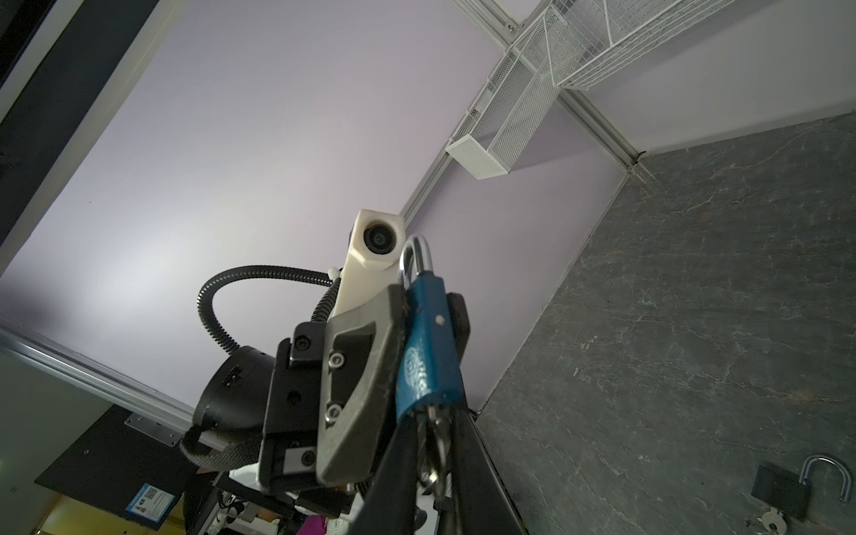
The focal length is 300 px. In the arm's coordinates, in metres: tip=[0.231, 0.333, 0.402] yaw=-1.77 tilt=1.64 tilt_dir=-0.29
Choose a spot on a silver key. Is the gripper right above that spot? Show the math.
Silver key: at (435, 440)
Where the gripper would land: (429, 428)
Gap right in the picture ≈ 0.005 m
Gap up in the picture ≈ -0.009 m
Picture right, in the arm's axes = (cos(yaw), sin(yaw)) = (cos(-1.77), sin(-1.77)) = (-0.198, -0.980)
Picture up, in the arm's axes = (-sin(yaw), cos(yaw)) = (0.980, -0.198)
Move = gap right × picture right + gap up × picture up = 0.005 × (-0.198, -0.980) + (-0.009) × (0.980, -0.198) = (-0.010, -0.003) m
New position = tip + move = (0.231, 0.333) + (-0.010, -0.003) = (0.221, 0.330) m
Length of the move = √((-0.010)² + (-0.003)²) = 0.010 m
Lined up (within 0.02 m)? 0.010 < 0.02, so yes
